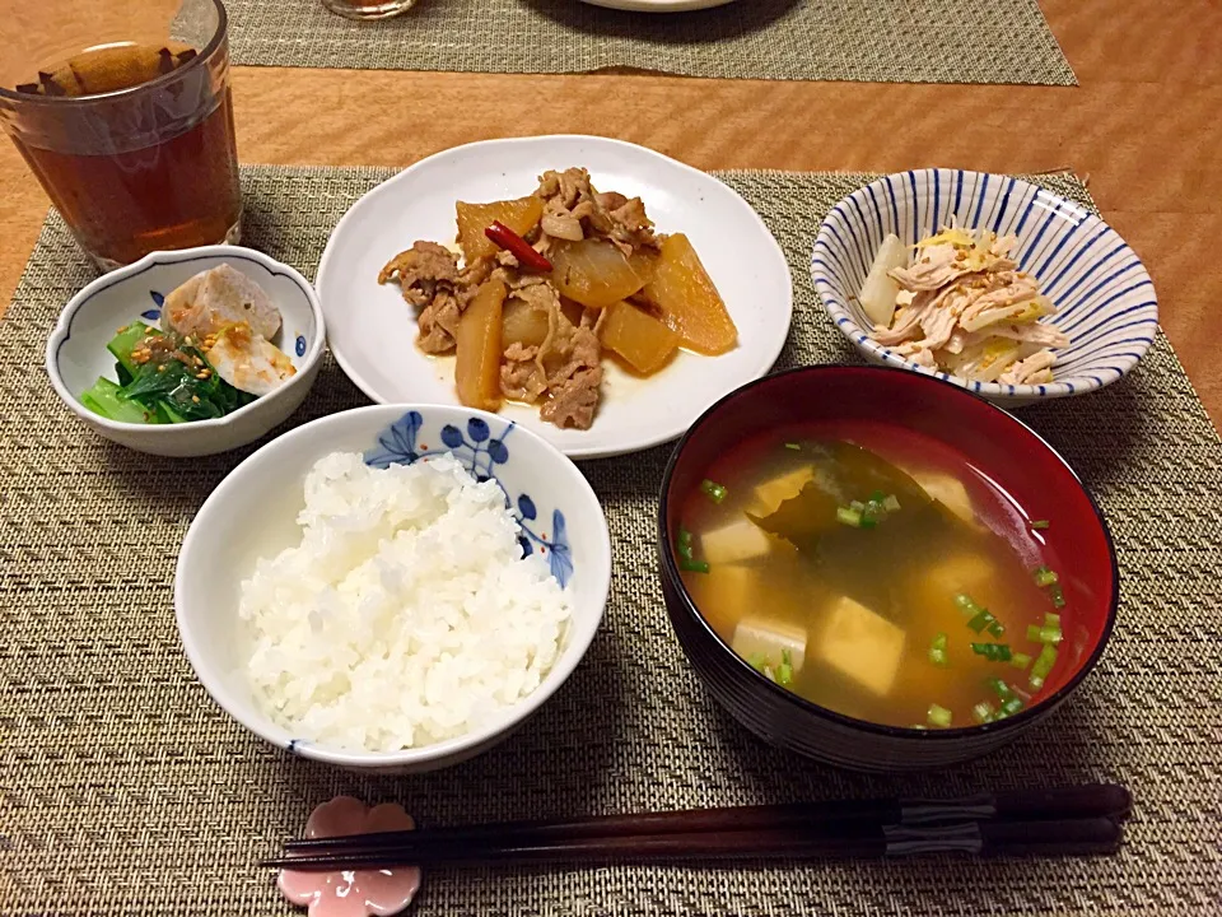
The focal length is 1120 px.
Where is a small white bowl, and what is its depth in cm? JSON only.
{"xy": [274, 527], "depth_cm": 32.7}
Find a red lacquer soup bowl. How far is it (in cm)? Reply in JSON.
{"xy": [983, 454], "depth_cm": 32.7}
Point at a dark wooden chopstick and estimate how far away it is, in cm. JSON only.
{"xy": [709, 828], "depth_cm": 29.3}
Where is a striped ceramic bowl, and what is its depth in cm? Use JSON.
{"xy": [1043, 251], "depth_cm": 41.4}
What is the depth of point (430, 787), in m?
0.306
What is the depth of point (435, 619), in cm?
31.2
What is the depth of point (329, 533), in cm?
31.7
